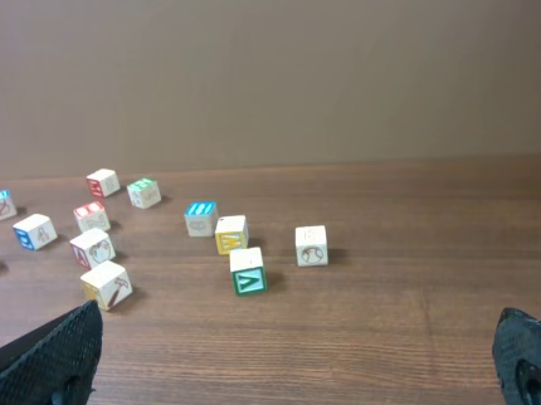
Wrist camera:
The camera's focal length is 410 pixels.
Q1. If you guide a person facing the camera toward the small wooden cube at (107, 284) by clock directions, with 12 straight ahead, is it closer to 9 o'clock or 3 o'clock?
A1. 3 o'clock

Q2. Is the green-faced cube at (247, 271) in the direction the gripper goes when it moves right in the camera image?
A2. No

Q3. Trimming the picture from its left side, which would disappear sooner: the green-faced cube at (247, 271) or the small wooden cube at (107, 284)?
A3. The small wooden cube

